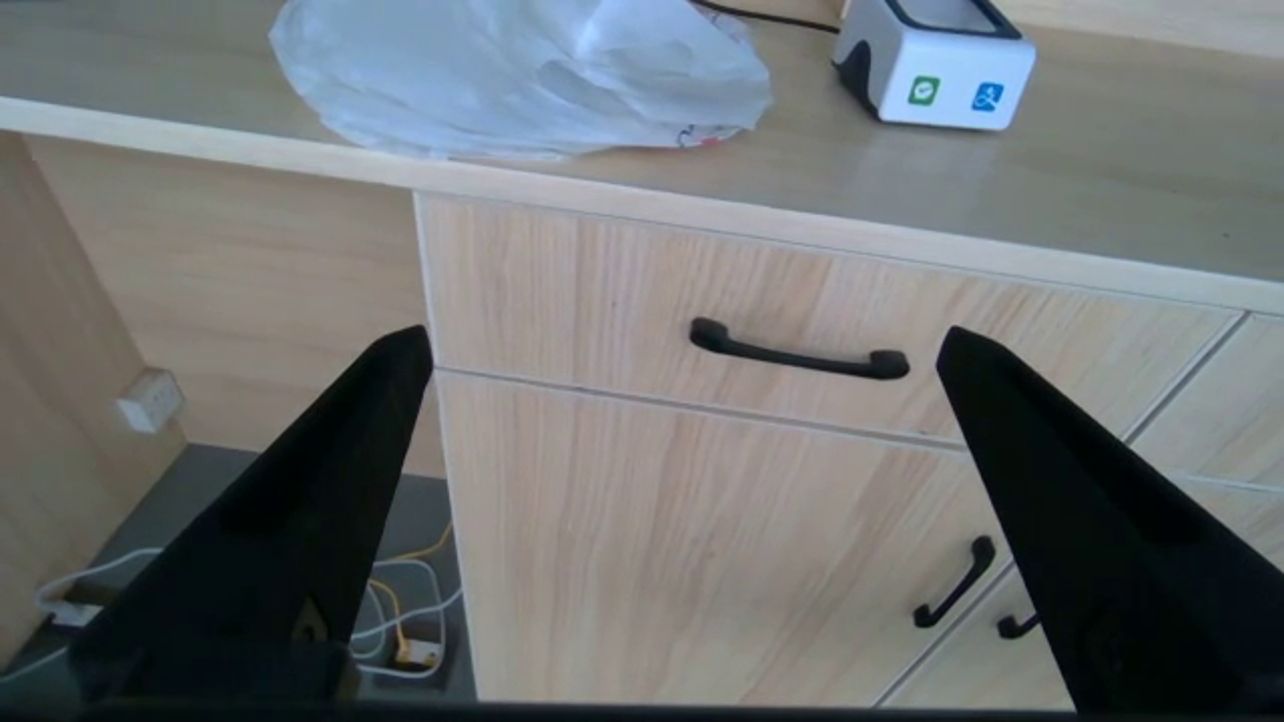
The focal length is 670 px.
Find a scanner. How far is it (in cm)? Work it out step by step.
Pixel: (935, 57)
Edge pixels: (833, 66), (1034, 66)
Apparent size = 1034 − 833 = 201 px
Actual size ≈ 11.5 cm
Depth = focal length × actual size / apparent size = 670 × 11.5 / 201 = 38.3 cm
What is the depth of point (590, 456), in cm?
42.0
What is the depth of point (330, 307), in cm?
111.8
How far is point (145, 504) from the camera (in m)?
1.32
